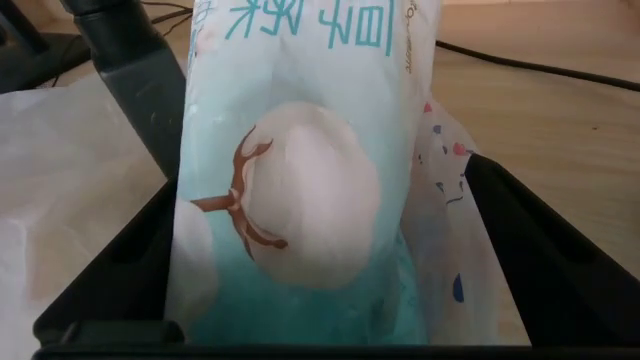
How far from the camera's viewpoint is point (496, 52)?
13.54 inches

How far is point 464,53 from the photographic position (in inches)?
13.64

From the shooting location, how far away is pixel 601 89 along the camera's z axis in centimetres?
26.9

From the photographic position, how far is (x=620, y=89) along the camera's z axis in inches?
10.46

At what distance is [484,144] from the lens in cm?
25.4

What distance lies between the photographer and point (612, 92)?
0.264m

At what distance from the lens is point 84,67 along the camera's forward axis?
0.534m
